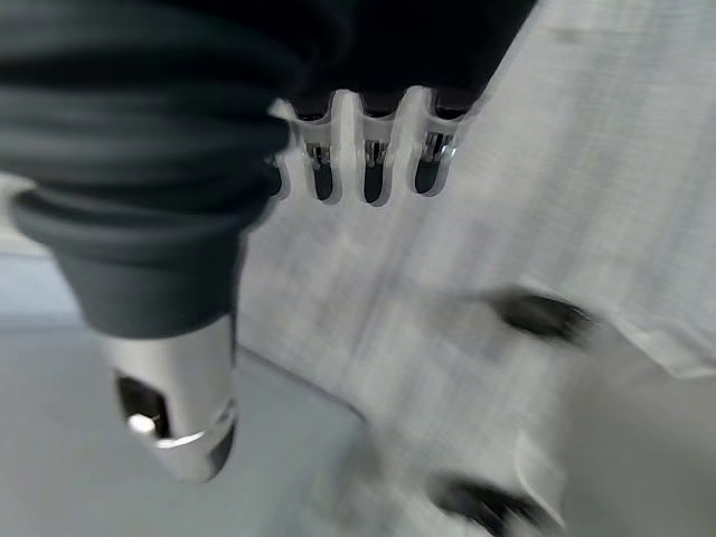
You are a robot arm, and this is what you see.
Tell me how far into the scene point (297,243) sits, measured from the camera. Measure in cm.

71.1

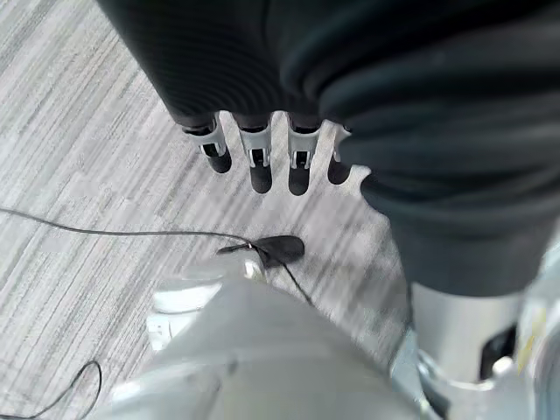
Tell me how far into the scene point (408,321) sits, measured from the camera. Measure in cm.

54.7

